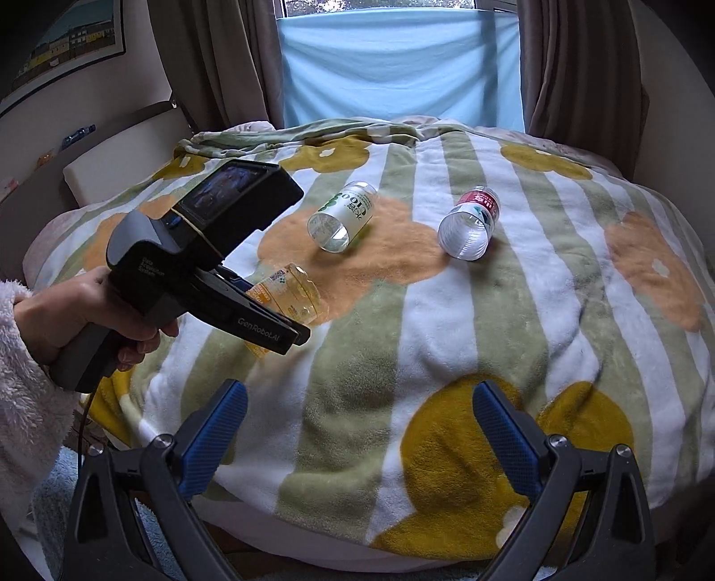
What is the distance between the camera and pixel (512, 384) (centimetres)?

roughly 19.3 cm

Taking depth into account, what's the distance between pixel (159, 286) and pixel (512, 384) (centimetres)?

roughly 24.9 cm

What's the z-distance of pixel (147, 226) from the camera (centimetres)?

roughly 11.2 cm

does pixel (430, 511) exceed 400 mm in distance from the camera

no

